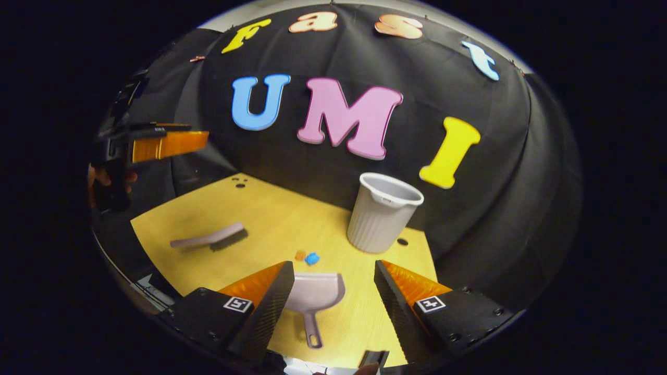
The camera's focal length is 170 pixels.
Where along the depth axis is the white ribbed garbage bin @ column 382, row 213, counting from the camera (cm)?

46.9 centimeters

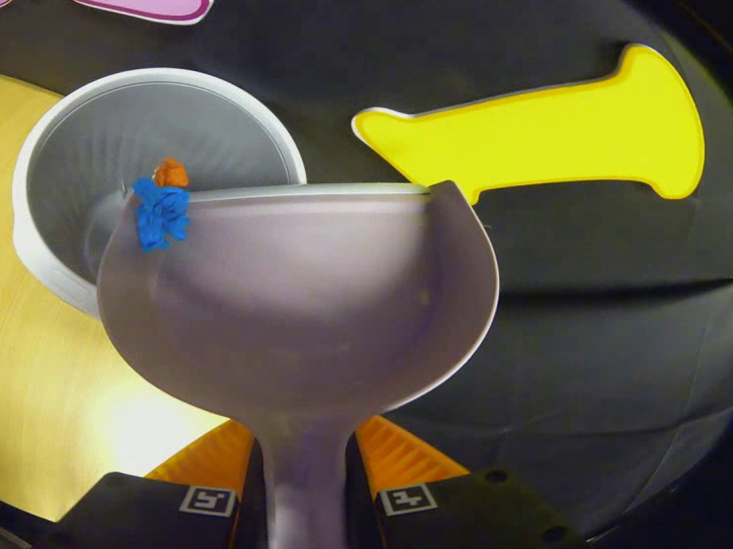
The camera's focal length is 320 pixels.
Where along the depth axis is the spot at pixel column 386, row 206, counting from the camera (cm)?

18.5 centimeters

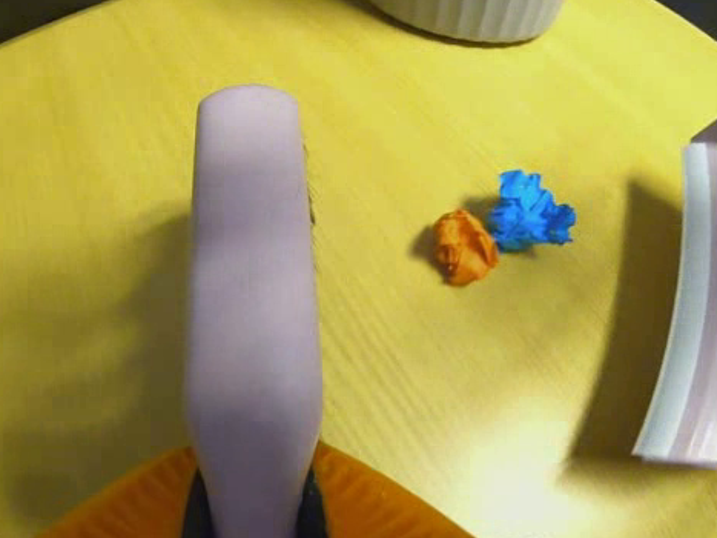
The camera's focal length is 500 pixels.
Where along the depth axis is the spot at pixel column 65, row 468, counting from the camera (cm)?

17.3 centimeters

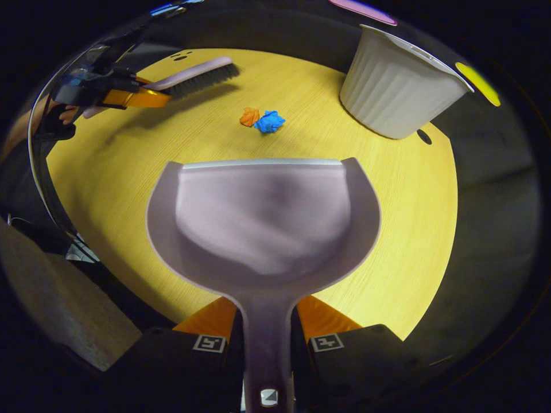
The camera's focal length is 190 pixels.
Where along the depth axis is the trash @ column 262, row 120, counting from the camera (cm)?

27.1 centimeters

